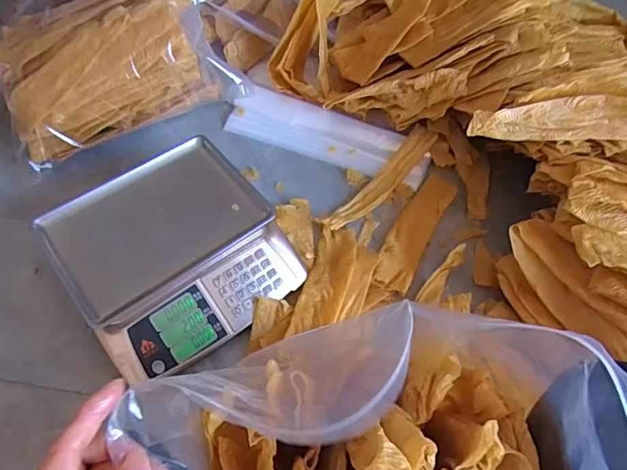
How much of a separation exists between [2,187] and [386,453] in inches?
35.32

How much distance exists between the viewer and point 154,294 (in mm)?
742

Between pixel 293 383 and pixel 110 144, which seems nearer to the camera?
pixel 293 383

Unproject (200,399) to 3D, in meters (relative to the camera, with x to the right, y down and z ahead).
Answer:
(-0.066, 0.095, 0.280)

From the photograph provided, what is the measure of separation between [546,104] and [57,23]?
86.5cm

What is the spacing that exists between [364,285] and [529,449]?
0.46 meters

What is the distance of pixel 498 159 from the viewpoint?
38.95 inches

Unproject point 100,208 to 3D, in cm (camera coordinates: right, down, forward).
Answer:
(-35.6, -4.4, 80.8)

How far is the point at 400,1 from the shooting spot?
1035 millimetres

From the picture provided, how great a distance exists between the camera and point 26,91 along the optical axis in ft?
2.83

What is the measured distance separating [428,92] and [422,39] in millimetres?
145

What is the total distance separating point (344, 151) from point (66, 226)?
0.54 m

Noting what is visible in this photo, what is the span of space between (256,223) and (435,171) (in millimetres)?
401

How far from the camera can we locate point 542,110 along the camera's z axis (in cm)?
79.0

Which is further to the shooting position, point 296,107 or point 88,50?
point 296,107

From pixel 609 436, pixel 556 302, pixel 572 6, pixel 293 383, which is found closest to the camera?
pixel 609 436

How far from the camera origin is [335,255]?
2.830 feet

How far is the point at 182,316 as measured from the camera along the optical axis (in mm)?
752

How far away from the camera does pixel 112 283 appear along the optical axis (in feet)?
2.45

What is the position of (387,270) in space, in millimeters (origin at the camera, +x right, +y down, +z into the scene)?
(129, 62, 845)

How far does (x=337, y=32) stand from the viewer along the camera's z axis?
1094mm

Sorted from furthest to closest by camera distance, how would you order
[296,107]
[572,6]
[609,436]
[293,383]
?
[572,6] > [296,107] > [293,383] > [609,436]
